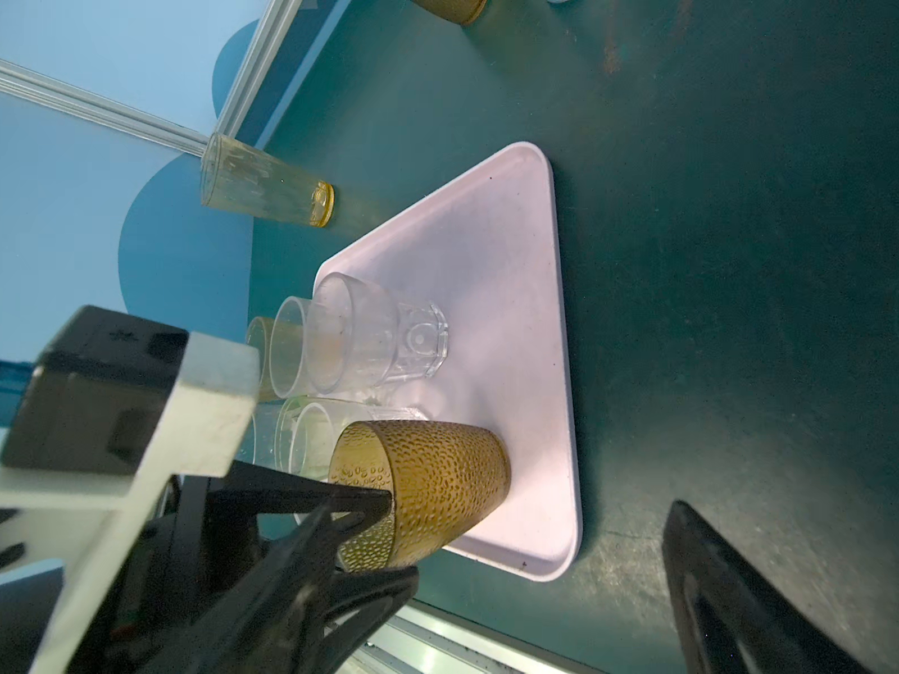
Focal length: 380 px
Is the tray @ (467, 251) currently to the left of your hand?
Yes
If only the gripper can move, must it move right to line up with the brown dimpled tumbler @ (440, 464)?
No
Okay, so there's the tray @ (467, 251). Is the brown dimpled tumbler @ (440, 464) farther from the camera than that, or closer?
closer
